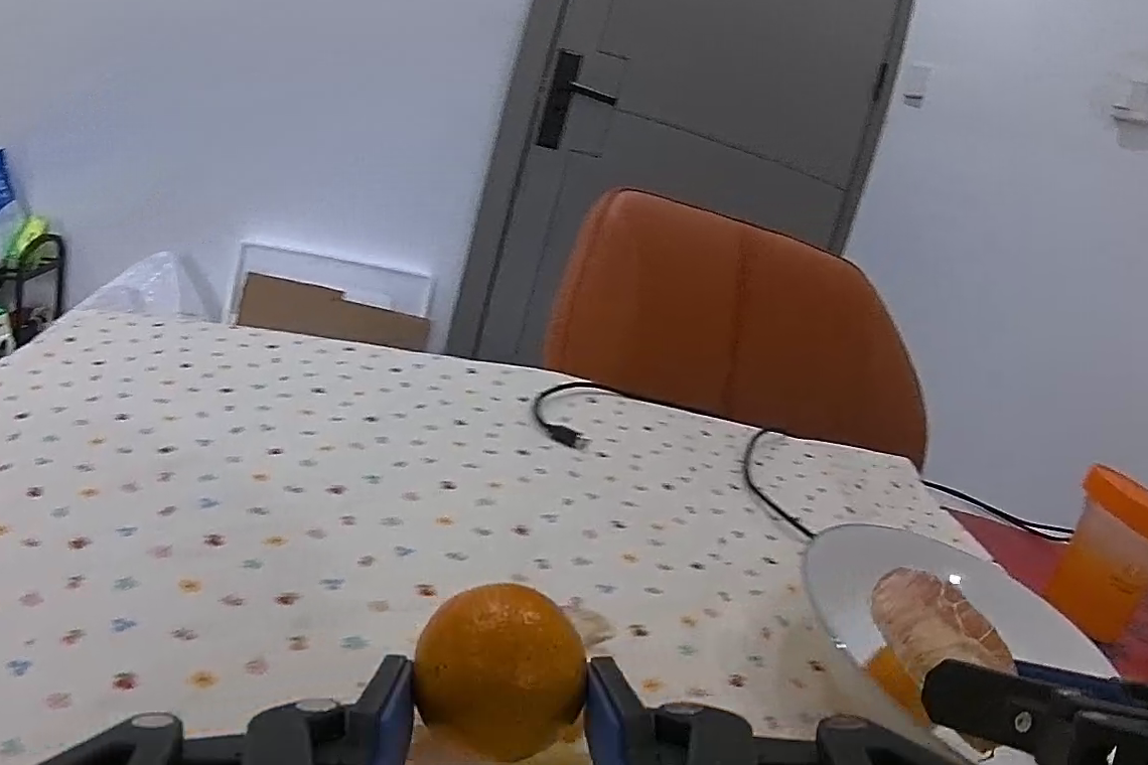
Does moving the orange-lidded container seen at (x=1128, y=530) to the image centre require decreasing its x-coordinate?
Yes.
Is it true that the part of the white plate seen at (x=843, y=563) is anywhere but the right half of the image?
No.
